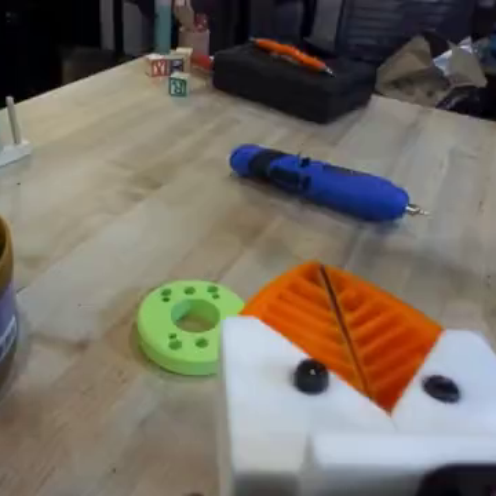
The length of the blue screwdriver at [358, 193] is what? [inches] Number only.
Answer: 9.0
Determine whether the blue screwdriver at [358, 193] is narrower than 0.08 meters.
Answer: Yep
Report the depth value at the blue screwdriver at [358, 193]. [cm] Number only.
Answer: 53.0
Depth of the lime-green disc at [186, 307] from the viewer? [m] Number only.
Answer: 0.402
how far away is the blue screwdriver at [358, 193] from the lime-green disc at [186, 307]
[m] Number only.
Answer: 0.244
